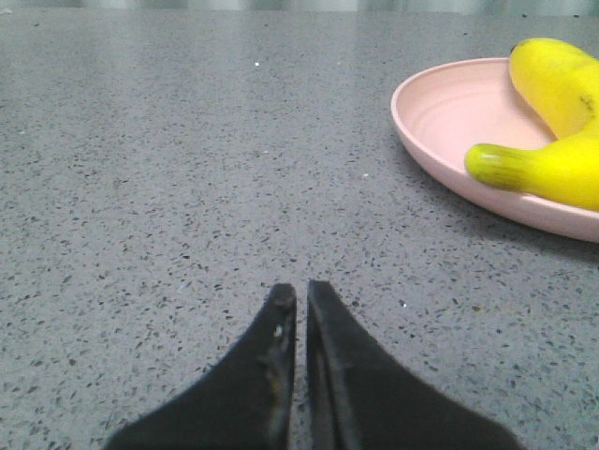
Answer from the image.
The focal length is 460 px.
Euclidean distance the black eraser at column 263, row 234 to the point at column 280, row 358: Black eraser not found
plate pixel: column 440, row 112
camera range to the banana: 0.265 meters
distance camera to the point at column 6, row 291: 0.180 meters
